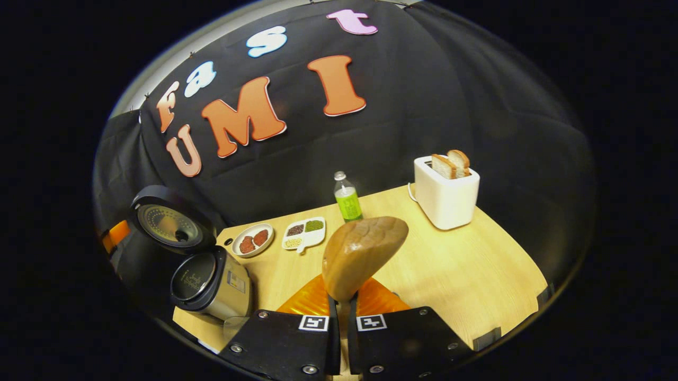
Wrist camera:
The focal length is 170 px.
<question>distance the green bottle seen at (348, 198) and the divided dish seen at (303, 233)
Answer in centimetres.</question>
<answer>about 22.0 cm</answer>
<question>Based on this photo, what's the distance between point (358, 143) and the round plate seen at (253, 239)? Answer in centimetres.</question>
<answer>about 58.2 cm</answer>
<question>Say how far point (233, 143) is from the white toaster seen at (445, 193). Answer in centimetres.</question>
<answer>about 75.6 cm</answer>
<question>Which is closest to the camera between the divided dish seen at (303, 233) and the green bottle seen at (348, 198)?</question>
<answer>the green bottle</answer>
<question>Does the camera see the wooden spoon seen at (363, 254) from a shorter distance than the white toaster seen at (445, 193)?</question>
<answer>yep</answer>
